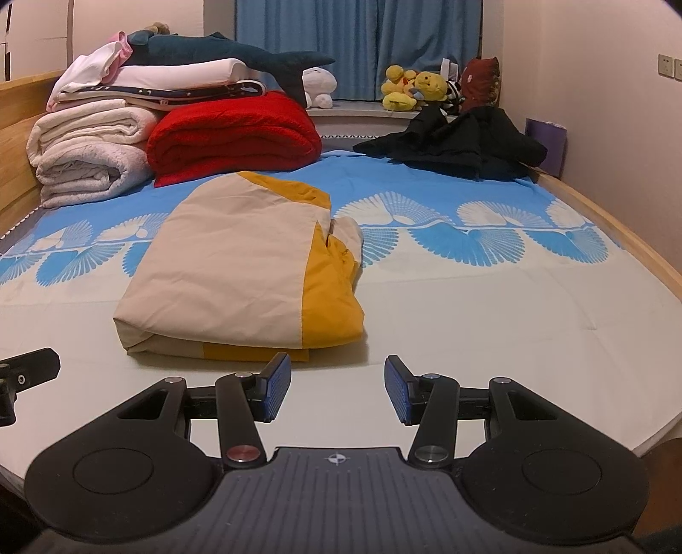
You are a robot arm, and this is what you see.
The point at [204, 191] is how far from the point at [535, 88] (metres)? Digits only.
1.757

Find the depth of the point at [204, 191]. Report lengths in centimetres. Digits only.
52.9

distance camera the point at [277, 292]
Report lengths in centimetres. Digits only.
35.5

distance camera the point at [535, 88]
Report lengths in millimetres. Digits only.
1246

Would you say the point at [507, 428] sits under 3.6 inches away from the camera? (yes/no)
yes

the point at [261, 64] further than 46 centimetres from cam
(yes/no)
yes

